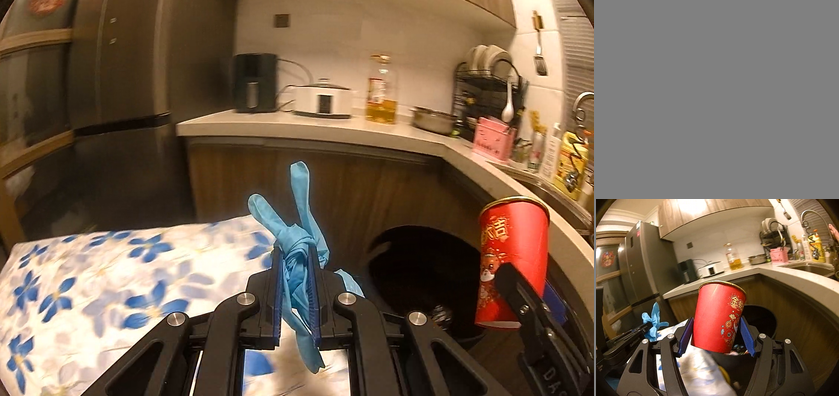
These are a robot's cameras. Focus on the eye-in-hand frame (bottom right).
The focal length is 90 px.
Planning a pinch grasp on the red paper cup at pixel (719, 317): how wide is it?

2.1 inches

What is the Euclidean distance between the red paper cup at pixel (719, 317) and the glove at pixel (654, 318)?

6.6 inches

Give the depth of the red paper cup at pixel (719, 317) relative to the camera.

3.8 inches

